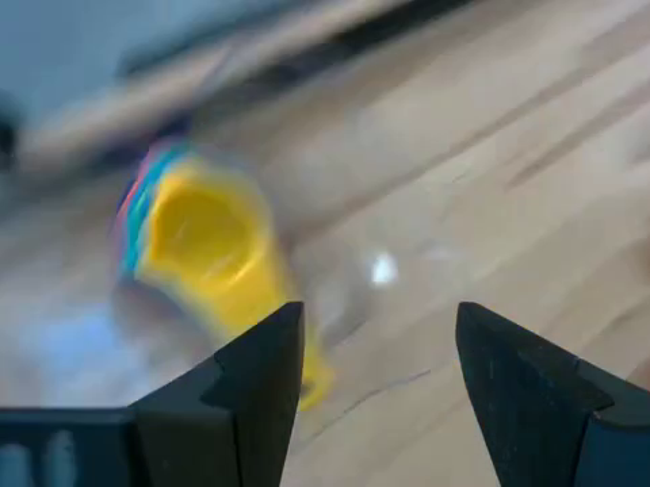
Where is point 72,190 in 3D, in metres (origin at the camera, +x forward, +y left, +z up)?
(0.256, 0.143, 0.030)

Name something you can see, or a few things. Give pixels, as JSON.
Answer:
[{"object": "yellow cup", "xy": [202, 244]}]

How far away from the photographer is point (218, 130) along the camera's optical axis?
27.2cm

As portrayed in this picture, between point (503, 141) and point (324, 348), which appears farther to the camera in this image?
point (503, 141)

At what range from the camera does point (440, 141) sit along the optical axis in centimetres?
30.2

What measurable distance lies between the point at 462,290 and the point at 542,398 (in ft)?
0.79

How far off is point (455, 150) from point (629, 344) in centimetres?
20.6

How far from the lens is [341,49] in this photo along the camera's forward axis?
289mm

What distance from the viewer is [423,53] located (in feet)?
0.99

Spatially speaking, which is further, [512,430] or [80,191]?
[80,191]

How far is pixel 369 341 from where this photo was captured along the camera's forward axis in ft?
0.95

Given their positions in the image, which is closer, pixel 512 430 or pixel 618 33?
pixel 512 430

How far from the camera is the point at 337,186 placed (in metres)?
0.29

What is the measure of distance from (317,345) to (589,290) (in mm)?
212

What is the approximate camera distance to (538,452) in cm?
6.9

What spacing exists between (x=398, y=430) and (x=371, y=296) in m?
0.09

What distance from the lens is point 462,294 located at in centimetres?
30.2

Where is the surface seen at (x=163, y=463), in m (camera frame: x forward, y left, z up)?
(0.039, 0.014, -0.019)
